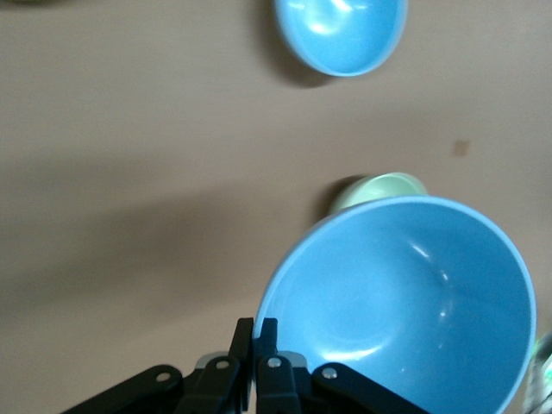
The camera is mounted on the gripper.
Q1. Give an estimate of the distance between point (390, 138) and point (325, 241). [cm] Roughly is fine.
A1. 32 cm

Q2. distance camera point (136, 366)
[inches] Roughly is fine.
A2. 16 in

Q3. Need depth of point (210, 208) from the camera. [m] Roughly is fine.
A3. 0.38 m

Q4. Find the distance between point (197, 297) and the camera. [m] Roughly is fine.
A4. 0.41 m

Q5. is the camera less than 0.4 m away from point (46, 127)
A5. yes

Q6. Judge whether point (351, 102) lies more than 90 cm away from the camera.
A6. no

